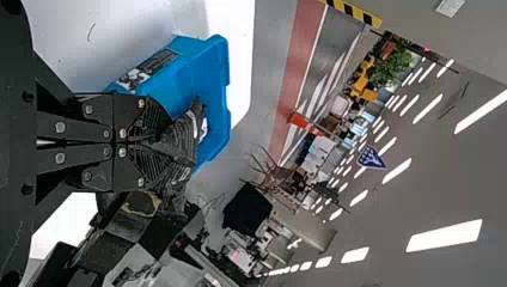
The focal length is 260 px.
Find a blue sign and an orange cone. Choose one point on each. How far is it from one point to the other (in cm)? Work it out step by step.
Blue sign: pixel (372, 158), depth ≈ 449.0 cm
Orange cone: pixel (297, 120), depth ≈ 500.6 cm
Difference across the image ≈ 141.9 cm
Depth difference = 500.6 - 449.0 = 51.6 cm
Total distance = √(difference across the image² + depth difference²) = √(141.9² + 51.6²) = 151.0 cm
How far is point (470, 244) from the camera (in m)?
2.646
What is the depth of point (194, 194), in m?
3.180
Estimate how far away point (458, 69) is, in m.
6.319
